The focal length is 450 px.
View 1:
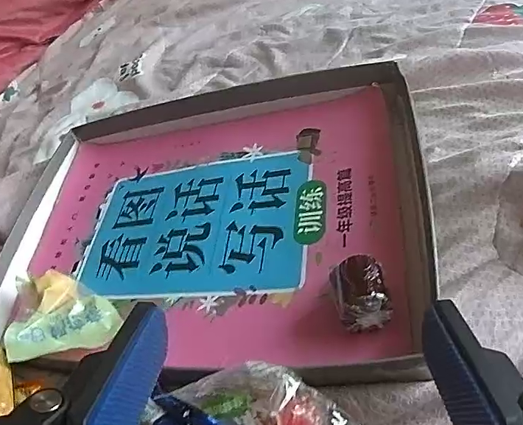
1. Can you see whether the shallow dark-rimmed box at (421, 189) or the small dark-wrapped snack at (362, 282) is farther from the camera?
The shallow dark-rimmed box
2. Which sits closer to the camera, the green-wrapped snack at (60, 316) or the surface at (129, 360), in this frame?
The surface at (129, 360)
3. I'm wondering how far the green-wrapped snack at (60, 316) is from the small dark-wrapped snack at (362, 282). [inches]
7 inches
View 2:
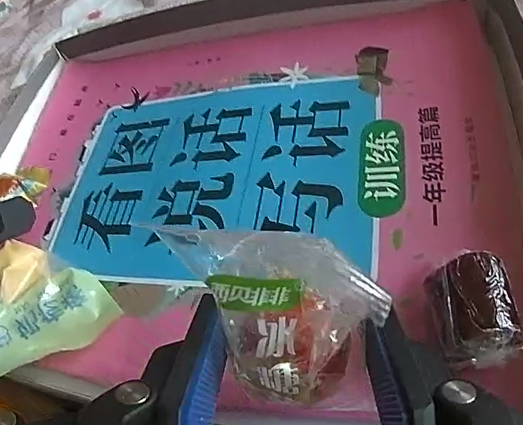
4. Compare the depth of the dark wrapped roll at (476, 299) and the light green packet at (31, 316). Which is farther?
The light green packet
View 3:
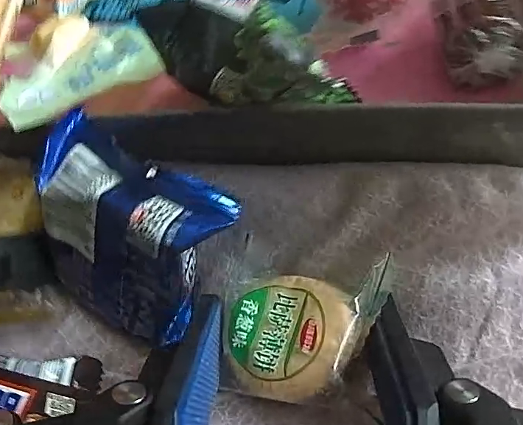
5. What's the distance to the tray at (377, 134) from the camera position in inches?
4 inches
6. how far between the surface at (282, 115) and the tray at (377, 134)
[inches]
1 inch
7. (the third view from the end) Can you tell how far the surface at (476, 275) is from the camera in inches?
9 inches
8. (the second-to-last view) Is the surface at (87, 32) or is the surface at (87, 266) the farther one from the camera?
The surface at (87, 32)
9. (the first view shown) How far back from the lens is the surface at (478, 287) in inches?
9 inches
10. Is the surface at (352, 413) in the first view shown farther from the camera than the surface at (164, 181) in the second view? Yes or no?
No
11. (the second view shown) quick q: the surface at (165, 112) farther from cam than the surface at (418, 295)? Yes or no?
Yes
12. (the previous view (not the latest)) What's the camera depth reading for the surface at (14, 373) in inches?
7 inches
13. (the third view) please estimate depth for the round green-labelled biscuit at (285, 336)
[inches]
4 inches
